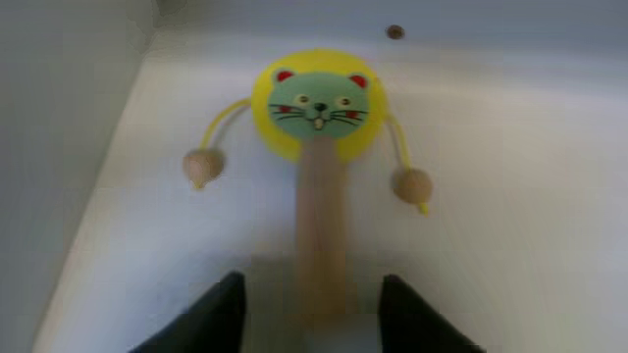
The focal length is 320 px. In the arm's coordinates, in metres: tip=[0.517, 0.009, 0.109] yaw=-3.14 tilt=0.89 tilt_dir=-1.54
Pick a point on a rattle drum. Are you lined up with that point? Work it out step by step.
Rattle drum: pixel (319, 108)
Where the gripper would land, going straight down: (313, 278)
Error right in the image ≈ 0.001 m
Error up in the image ≈ 0.060 m
Image right, in the arm's axes = (cos(yaw), sin(yaw)) = (cos(-3.14), sin(-3.14)) = (-1.000, -0.002)
Image up, in the arm's axes = (-sin(yaw), cos(yaw)) = (0.002, -1.000)
Move = error right * image right + error up * image up = 0.001 * (-1.000, -0.002) + 0.060 * (0.002, -1.000) = (-0.001, -0.060) m
Target = tip + move = (0.517, 0.009) + (-0.001, -0.060) = (0.516, -0.051) m
Length of the move = sqrt((-0.001)^2 + (-0.060)^2) = 0.060 m
Lined up (within 0.02 m)? 0.060 >= 0.02, so no
